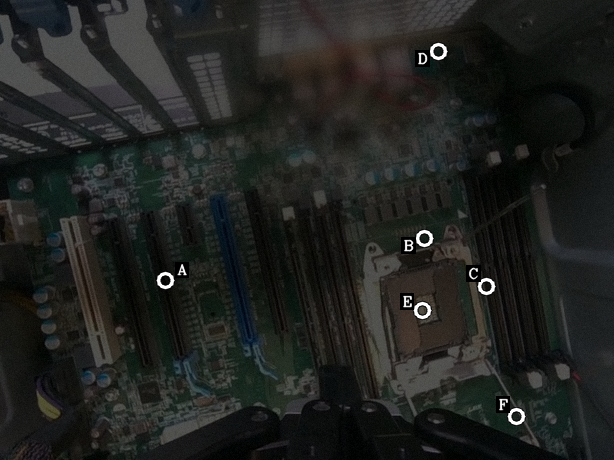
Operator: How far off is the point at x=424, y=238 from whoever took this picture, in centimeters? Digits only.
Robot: 25.0
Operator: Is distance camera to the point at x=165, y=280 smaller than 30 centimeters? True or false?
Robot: True.
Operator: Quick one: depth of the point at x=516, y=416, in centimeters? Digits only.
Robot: 26.3
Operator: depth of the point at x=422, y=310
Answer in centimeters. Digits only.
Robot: 25.1
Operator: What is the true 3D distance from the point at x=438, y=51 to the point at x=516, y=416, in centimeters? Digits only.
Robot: 25.4
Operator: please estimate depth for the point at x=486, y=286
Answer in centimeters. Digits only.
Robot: 25.5
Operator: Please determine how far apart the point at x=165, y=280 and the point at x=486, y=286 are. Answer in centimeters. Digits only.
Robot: 20.8
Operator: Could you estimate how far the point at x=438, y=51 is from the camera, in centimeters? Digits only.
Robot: 23.7
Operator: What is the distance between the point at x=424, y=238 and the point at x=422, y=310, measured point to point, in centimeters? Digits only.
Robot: 4.9
